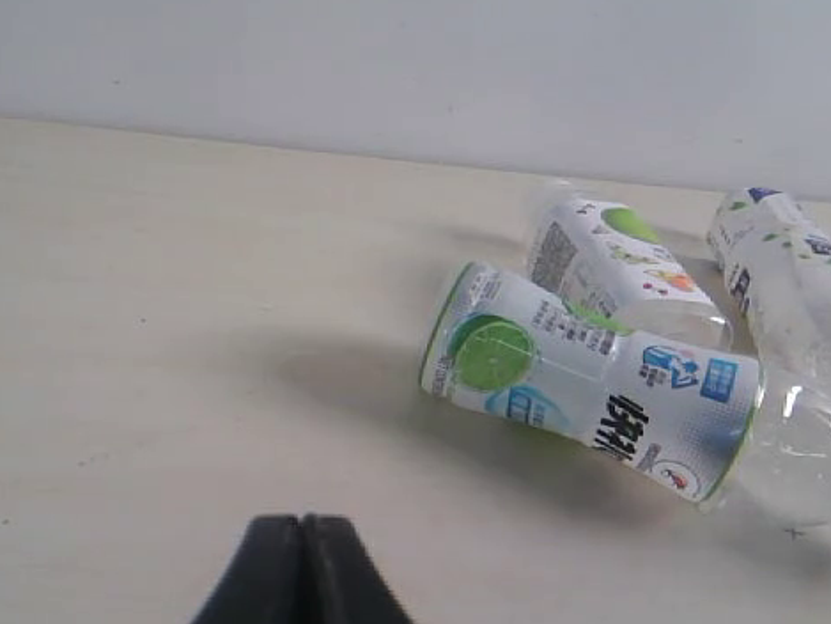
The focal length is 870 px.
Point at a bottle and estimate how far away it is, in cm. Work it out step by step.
Pixel: (730, 431)
Edges: (634, 469), (682, 343)
Apparent span = √((682 - 634)² + (469 - 343)²) = 135 px
Physical span ≈ 6.0 cm
Distance from the camera = focal length · physical span / apparent span = 870 · 6.0 / 135 = 38.7 cm
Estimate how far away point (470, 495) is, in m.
0.390
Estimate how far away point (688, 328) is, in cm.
43.8
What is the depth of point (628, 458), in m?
0.394
